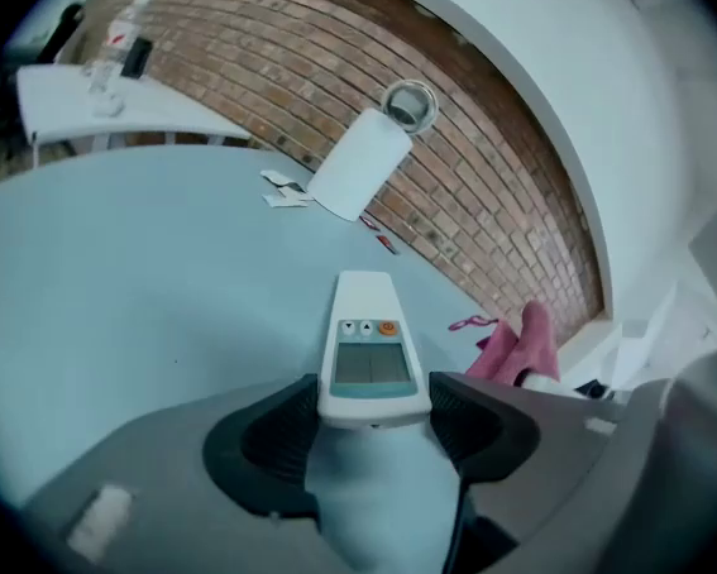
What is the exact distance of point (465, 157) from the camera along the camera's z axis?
492 mm

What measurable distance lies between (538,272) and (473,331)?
0.656 m

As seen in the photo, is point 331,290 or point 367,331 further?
point 331,290

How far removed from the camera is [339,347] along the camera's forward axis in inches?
4.05

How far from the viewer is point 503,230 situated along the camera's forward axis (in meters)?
0.607

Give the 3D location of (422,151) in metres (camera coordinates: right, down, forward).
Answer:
(0.196, -0.427, 0.499)

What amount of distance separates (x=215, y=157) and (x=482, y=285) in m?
0.946

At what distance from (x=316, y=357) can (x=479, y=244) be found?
749mm

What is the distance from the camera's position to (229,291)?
0.120 metres

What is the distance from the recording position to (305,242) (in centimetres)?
23.1

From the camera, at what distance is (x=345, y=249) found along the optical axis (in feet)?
0.950

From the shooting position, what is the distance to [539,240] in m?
0.608

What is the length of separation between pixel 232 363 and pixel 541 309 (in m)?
0.224

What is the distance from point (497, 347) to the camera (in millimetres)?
123

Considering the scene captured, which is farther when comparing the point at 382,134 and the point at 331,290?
the point at 382,134

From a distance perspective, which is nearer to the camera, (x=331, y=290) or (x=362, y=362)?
(x=362, y=362)

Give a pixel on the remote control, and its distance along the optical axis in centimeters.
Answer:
[369,349], 10.1 centimeters

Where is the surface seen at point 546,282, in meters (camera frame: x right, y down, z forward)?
(0.945, -0.015, 0.709)
